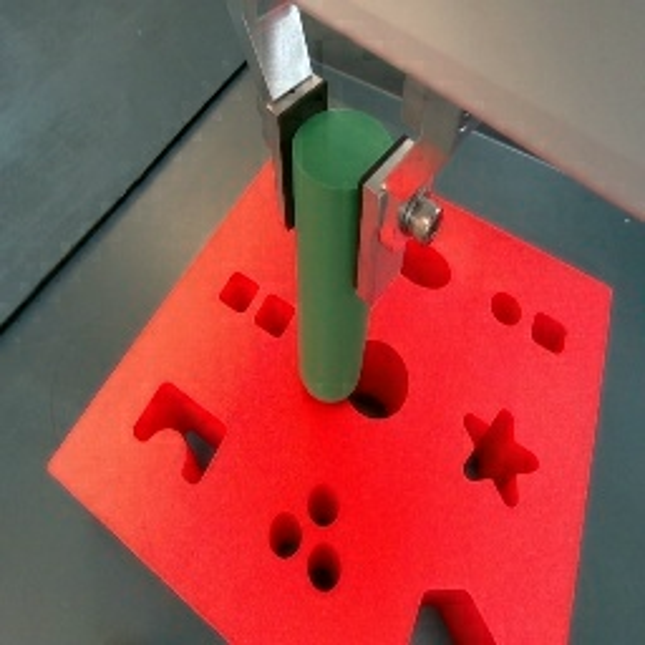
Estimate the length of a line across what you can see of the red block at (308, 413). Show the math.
Actual span ≈ 24.6 cm
Endpoints: (104, 386), (591, 451)
Span in the image = √((591 − 104)² + (451 − 386)²) = 491 px
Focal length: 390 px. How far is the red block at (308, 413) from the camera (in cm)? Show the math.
Depth = focal length × actual span / span in the image = 390 × 24.6 / 491 = 19.5 cm
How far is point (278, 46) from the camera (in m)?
0.119
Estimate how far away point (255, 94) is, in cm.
38.8
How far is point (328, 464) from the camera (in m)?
0.187
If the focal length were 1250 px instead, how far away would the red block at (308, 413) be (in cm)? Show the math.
Depth = focal length × actual span / span in the image = 1250 × 24.6 / 491 = 62.6 cm
